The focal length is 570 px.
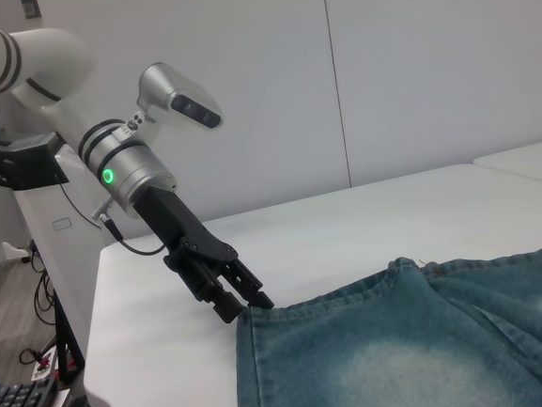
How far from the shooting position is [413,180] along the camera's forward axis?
91.5cm

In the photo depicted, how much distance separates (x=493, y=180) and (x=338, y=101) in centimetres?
26.4

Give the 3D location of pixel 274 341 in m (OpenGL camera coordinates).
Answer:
(0.003, -0.118, -0.486)

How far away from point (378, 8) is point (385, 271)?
1.564 feet

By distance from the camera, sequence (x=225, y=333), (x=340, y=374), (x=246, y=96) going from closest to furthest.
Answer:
1. (x=340, y=374)
2. (x=225, y=333)
3. (x=246, y=96)

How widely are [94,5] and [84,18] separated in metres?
0.024

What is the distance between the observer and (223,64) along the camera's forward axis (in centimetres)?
86.0

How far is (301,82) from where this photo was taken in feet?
2.905

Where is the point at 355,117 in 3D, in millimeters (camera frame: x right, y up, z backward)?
(137, 138, -916)

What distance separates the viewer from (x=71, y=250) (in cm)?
100.1

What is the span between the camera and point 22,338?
1.925 m

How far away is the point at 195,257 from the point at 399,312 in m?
0.184

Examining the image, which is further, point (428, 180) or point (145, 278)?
point (428, 180)

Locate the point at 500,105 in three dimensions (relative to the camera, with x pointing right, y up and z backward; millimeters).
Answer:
(384, 164, -950)

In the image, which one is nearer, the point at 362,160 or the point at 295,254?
the point at 295,254

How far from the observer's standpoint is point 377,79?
90.4cm

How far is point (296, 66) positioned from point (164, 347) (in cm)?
51.1

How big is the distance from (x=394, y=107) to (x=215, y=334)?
0.545 m

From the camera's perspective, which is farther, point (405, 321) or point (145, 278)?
point (145, 278)

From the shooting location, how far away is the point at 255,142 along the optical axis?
2.958ft

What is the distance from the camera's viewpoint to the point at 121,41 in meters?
0.830

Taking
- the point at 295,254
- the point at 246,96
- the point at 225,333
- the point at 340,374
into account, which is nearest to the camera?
the point at 340,374

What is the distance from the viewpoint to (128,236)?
2.960ft
